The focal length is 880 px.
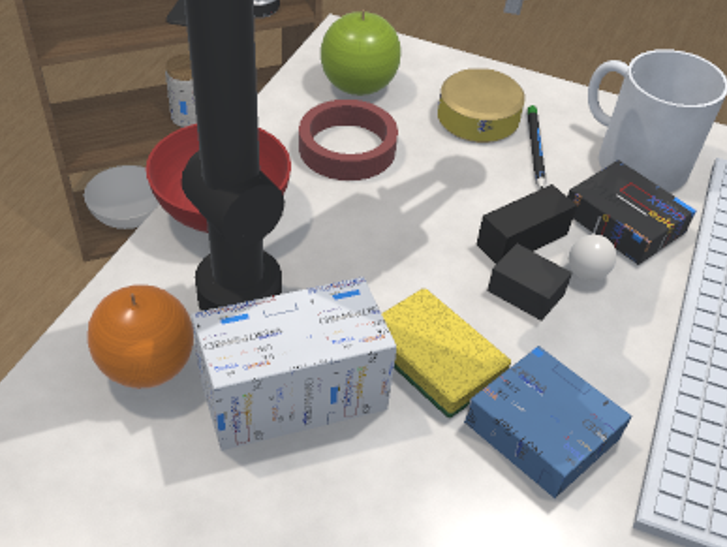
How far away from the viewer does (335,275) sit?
2.544ft

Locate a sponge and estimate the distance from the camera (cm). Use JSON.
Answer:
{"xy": [442, 352], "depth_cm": 69.1}

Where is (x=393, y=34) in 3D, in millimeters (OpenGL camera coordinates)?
(29, 239, -925)

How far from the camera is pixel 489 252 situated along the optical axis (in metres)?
0.799

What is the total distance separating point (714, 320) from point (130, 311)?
472mm

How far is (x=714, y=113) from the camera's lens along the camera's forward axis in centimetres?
82.7

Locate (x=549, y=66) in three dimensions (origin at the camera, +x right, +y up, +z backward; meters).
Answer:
(0.551, 0.610, -2.741)

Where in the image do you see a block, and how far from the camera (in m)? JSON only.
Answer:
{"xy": [526, 222], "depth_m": 0.783}

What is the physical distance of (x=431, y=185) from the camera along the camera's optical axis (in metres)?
0.867

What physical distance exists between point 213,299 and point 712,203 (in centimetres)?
47.6

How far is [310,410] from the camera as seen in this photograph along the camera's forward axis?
64.3 centimetres

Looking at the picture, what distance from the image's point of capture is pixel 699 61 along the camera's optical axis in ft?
2.827

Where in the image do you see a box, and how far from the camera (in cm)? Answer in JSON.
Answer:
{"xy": [293, 361], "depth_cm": 60.6}

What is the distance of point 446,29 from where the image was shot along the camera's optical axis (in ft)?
9.369

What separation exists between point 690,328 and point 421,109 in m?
0.367

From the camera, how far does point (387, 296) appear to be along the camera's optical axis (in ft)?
2.500
